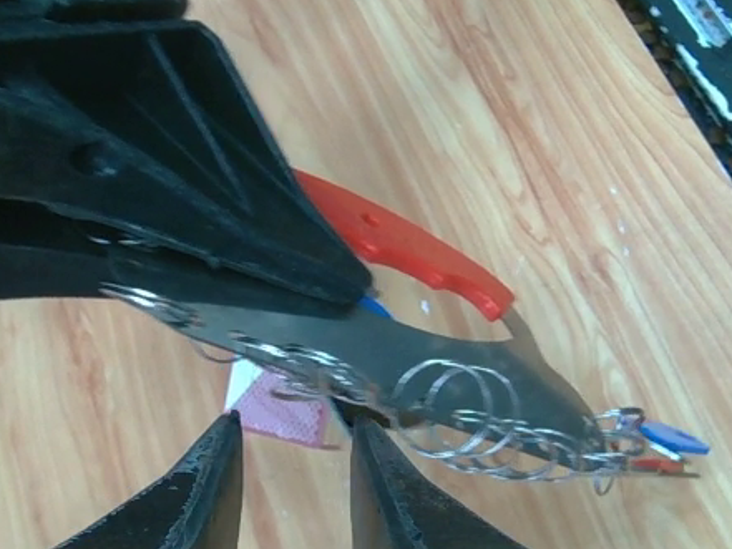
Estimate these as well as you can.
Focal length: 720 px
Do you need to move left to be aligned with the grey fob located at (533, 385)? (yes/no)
no
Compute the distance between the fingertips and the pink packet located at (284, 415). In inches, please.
8.3 inches
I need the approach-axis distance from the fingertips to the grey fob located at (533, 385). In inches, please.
1.1 inches
